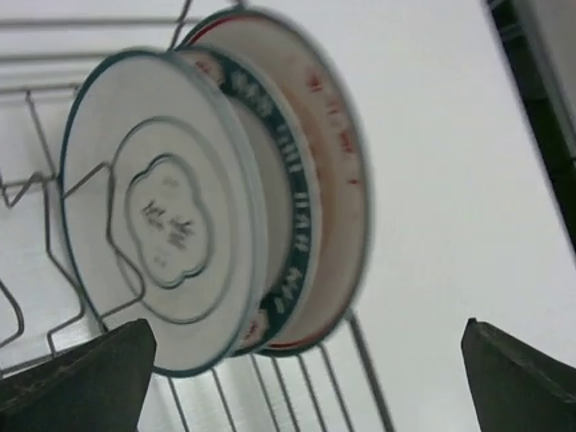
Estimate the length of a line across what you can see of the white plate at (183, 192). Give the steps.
Real span ~ 17.2 cm
Opposite edges: (151, 51), (176, 375)
Span in pixels = sqrt((176 - 151)**2 + (375 - 51)**2) = 325 px
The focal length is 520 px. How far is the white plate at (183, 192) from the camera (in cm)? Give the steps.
Depth = focal length * real span / span in pixels = 520 * 17.2 / 325 = 27.5 cm
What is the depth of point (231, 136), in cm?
24.1
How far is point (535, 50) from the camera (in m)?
0.813
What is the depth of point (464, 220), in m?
0.546
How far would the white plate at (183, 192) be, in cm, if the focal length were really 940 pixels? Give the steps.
Depth = focal length * real span / span in pixels = 940 * 17.2 / 325 = 49.7 cm
